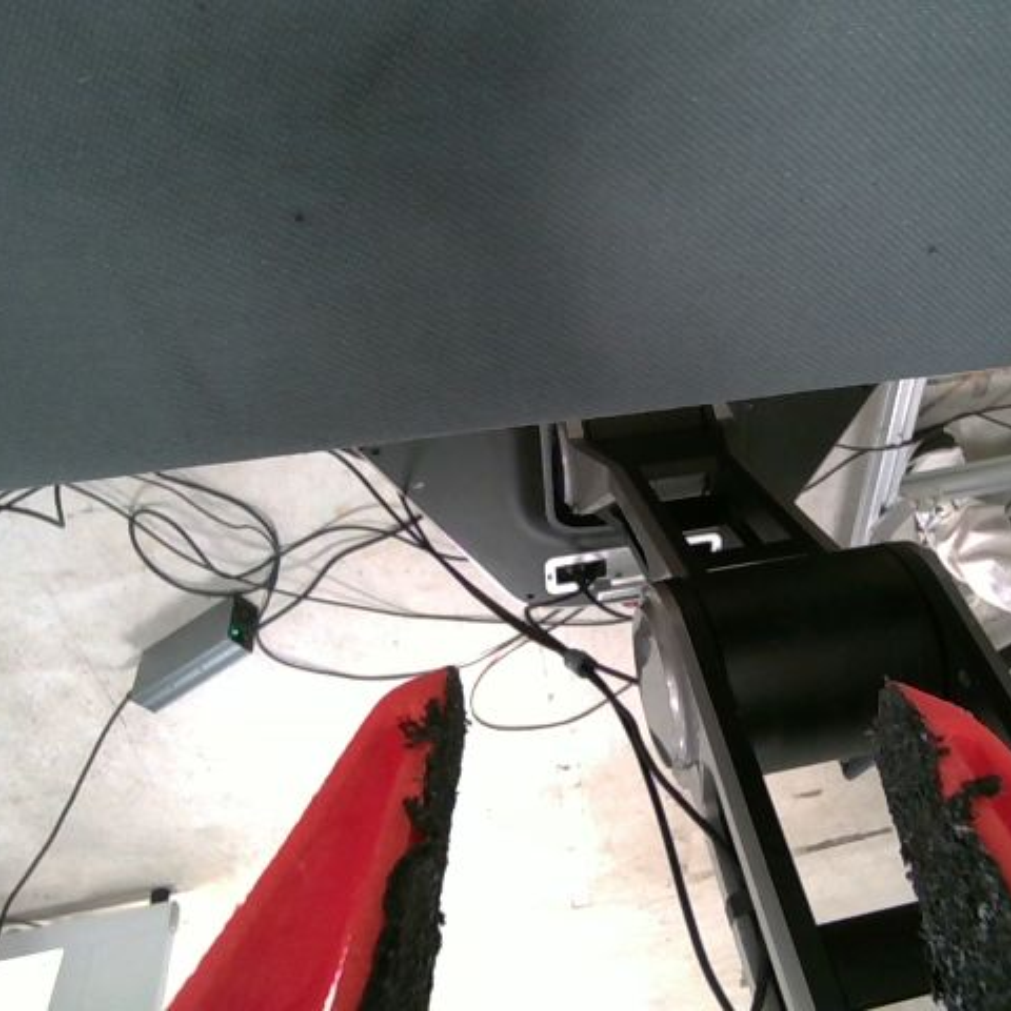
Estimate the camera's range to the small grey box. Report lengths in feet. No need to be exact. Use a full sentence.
The small grey box appears at a camera distance of 4 ft.

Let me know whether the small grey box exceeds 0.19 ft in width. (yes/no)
Yes.

